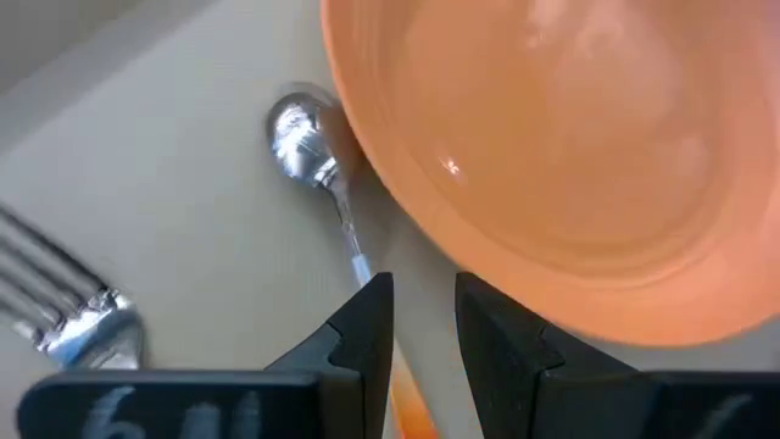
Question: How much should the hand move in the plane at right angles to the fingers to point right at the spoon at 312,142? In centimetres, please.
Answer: 4.0 cm to the left, then 3.4 cm up

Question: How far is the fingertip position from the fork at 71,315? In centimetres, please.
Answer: around 11.5 cm

